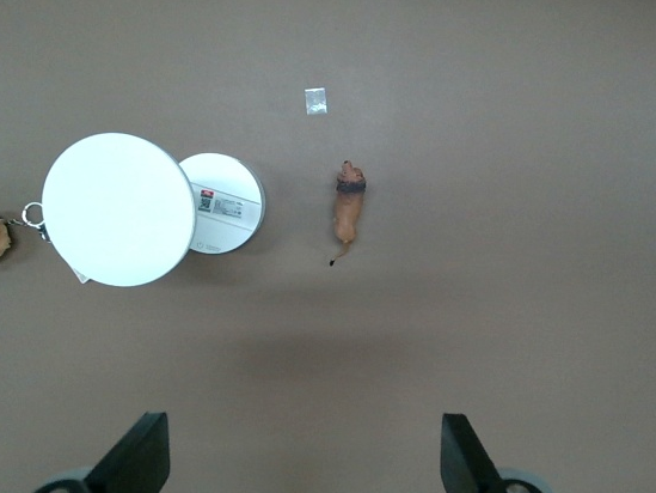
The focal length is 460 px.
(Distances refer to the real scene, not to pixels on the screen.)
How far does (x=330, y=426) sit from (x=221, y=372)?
16.1 cm

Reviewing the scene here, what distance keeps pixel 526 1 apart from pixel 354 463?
24.60 inches

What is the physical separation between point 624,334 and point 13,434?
32.32 inches

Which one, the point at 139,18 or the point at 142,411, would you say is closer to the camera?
the point at 139,18

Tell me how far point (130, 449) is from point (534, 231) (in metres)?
0.562

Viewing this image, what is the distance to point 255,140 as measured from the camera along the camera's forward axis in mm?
565

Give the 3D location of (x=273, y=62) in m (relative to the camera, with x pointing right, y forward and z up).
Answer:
(-0.065, 0.553, 0.219)

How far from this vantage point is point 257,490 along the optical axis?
629 millimetres

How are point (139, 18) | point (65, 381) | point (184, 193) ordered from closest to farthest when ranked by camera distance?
point (184, 193)
point (139, 18)
point (65, 381)

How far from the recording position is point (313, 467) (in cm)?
62.5

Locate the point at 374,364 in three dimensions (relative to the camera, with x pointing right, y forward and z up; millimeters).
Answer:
(61, 605, -154)

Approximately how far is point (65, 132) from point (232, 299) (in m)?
0.286

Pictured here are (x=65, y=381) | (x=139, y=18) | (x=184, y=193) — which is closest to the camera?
(x=184, y=193)

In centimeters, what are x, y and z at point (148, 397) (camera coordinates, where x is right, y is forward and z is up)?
(-23.5, 60.9, -19.9)

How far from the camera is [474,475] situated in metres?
0.113

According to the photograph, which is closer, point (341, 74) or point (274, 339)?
point (341, 74)

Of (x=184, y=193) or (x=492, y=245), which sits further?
(x=492, y=245)

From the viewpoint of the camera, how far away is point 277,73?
554mm

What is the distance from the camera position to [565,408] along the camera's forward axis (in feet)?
2.022

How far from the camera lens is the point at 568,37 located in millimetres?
551

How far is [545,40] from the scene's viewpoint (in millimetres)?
551

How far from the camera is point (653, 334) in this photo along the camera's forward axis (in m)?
0.604

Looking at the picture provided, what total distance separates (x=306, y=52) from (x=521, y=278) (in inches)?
15.32
